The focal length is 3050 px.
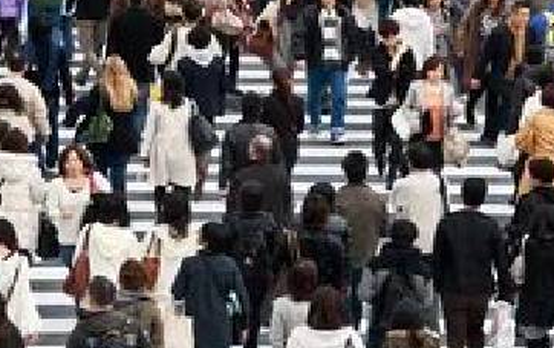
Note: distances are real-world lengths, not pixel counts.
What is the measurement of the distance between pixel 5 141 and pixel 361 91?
31.2 feet

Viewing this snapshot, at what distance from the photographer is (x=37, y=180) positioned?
64.2 ft

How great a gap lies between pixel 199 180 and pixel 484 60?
372 centimetres

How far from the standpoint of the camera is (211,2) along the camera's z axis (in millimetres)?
25911

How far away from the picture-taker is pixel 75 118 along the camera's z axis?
2289 cm

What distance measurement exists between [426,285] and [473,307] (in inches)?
41.3

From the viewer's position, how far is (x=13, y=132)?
19.5 meters

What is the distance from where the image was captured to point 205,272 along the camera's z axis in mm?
17663

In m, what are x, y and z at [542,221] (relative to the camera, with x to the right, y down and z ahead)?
(1.63, 0.29, 18.73)

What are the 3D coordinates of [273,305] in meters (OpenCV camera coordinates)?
(-0.02, 0.79, 18.41)

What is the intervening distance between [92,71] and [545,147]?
6984mm

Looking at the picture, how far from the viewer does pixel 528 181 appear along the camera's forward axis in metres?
21.1

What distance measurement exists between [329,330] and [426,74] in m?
6.32

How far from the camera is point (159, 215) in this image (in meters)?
20.4

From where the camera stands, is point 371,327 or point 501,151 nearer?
point 371,327

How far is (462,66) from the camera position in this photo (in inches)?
1038

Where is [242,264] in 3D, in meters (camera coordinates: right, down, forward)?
(-0.21, 0.55, 18.75)

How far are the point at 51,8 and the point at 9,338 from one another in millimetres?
9756

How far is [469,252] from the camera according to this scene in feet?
60.9

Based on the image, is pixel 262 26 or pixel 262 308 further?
pixel 262 26

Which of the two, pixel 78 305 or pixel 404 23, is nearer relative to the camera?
pixel 78 305
